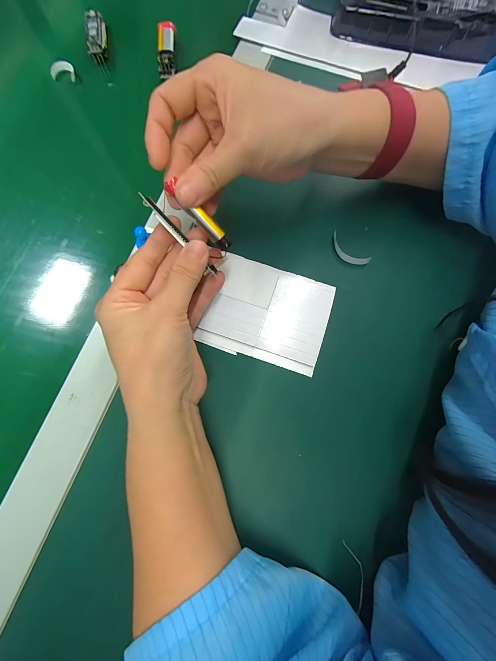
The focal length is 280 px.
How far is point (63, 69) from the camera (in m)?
0.300
